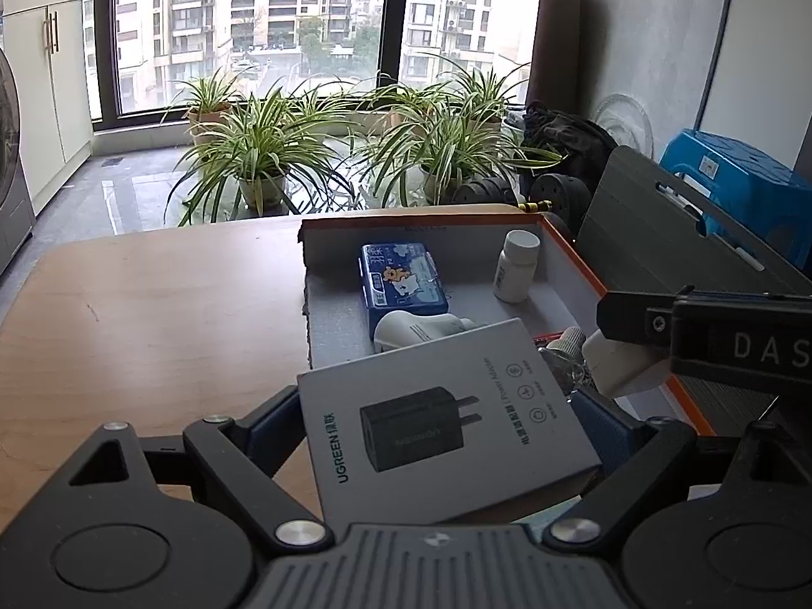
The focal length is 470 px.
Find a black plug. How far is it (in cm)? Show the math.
Location: (442, 423)
Edges: (364, 441), (460, 415)
Span in the image = √((460 - 364)² + (441 - 415)²) = 99 px
True span ≈ 2.7 cm
Distance from the camera = focal length · true span / span in the image = 470 · 2.7 / 99 = 12.8 cm
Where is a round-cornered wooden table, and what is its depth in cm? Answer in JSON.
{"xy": [130, 322], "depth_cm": 32.5}
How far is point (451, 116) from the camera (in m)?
1.228
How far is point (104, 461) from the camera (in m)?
0.072
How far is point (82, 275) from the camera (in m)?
0.362
